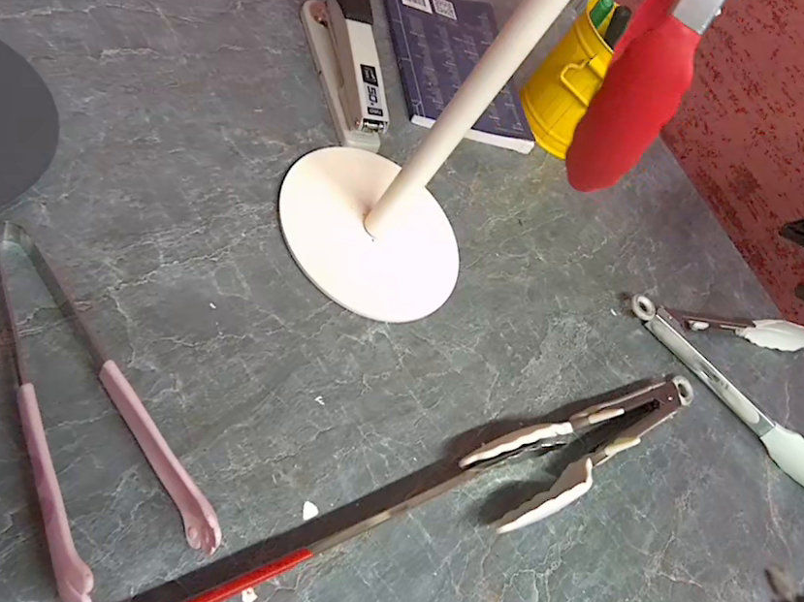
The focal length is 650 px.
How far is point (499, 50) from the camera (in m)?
0.35
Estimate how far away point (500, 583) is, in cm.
38.2
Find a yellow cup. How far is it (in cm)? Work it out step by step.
Location: (563, 85)
Edges: (535, 138), (593, 25)
Span in pixels = √((593 - 535)² + (138 - 25)²) = 127 px
Actual span ≈ 11.2 cm
Depth = focal length · actual span / span in pixels = 650 · 11.2 / 127 = 57.3 cm
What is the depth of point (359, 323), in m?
0.42
